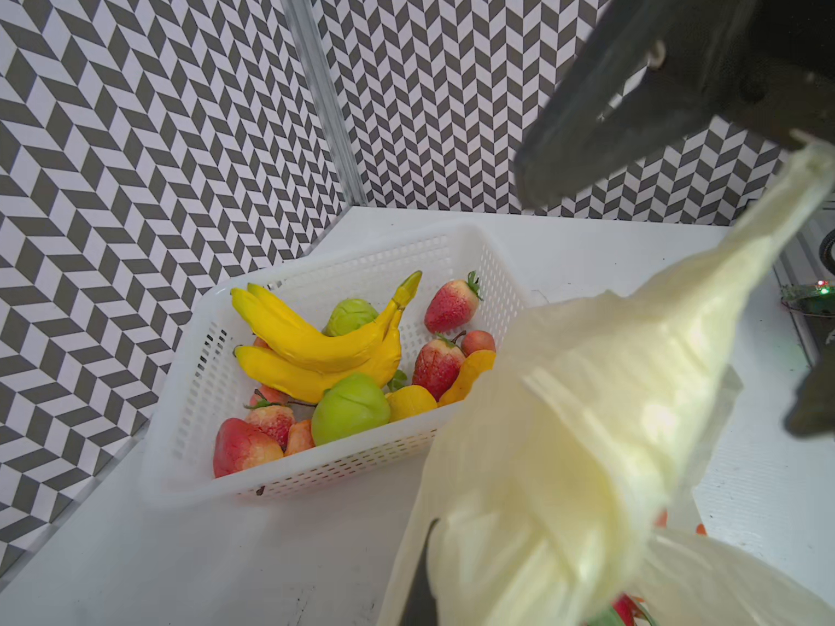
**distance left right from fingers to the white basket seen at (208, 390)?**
229 mm left

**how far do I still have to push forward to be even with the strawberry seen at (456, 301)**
342 mm

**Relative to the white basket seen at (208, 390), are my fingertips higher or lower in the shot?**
lower

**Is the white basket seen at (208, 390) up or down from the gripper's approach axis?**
down

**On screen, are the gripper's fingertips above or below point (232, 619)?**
above

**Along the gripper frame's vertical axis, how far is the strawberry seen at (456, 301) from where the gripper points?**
83 mm down

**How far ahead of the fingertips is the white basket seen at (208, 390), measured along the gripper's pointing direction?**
240 mm

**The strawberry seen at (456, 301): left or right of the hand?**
right

